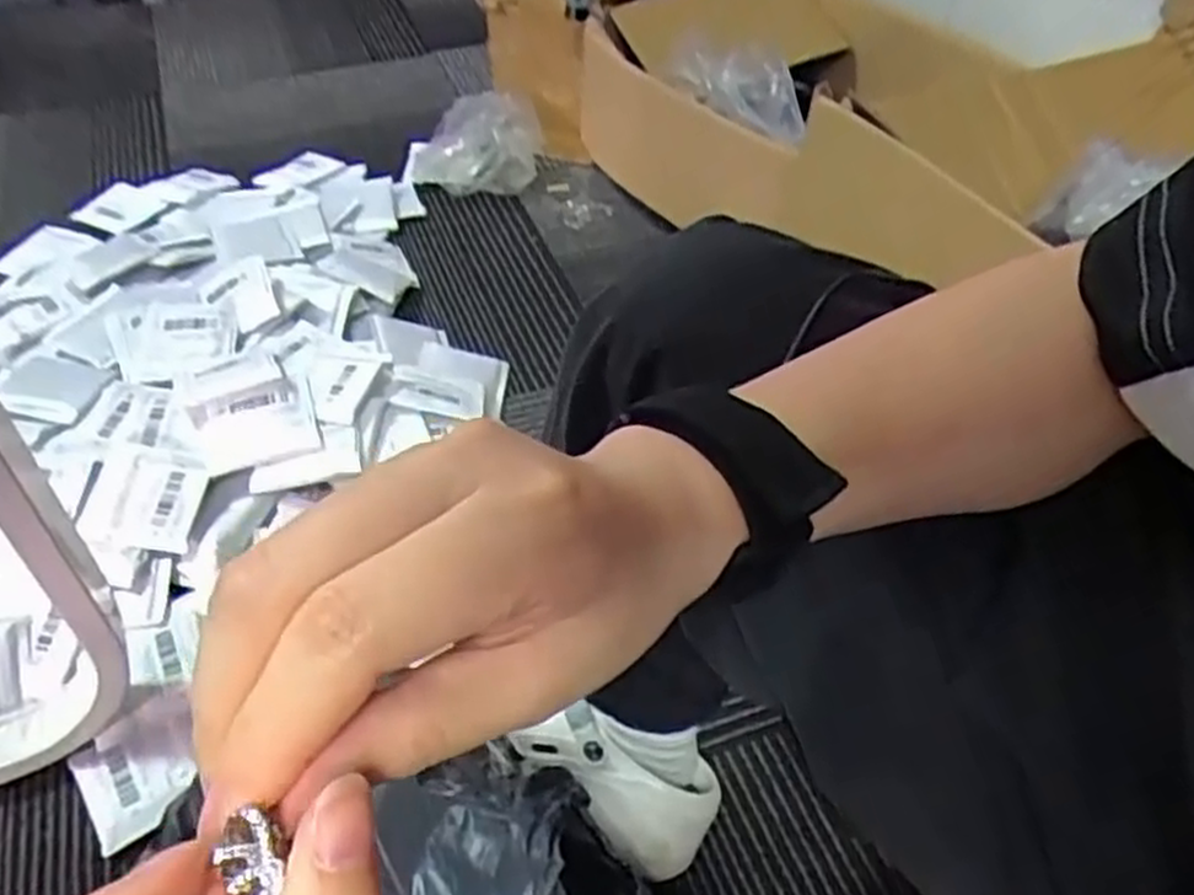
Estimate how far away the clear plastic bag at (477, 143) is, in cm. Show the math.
Edges: (418, 151), (541, 151)
Actual size ≈ 19.2 cm
Size in the image = 541 − 418 = 123 px
Focal length ≈ 940 px
Distance from the camera = focal length × actual size ÷ size in the image = 940 × 19.2 ÷ 123 = 146.7 cm
